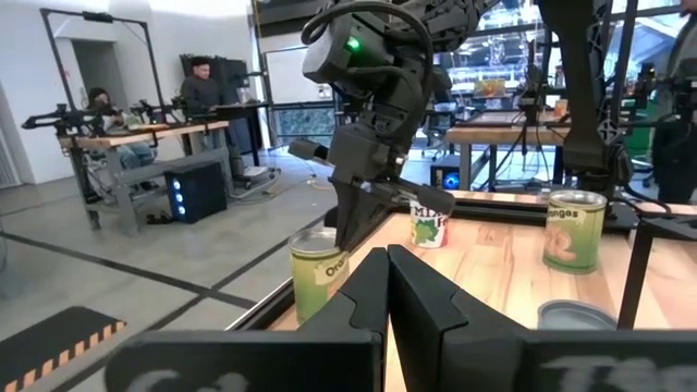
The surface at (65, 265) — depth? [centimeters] 263.9
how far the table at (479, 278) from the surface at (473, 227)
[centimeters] 19.0
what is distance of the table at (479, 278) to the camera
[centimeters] 48.4
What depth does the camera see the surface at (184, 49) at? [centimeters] 483.5
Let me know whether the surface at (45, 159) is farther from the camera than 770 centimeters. no
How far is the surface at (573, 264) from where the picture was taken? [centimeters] 47.7
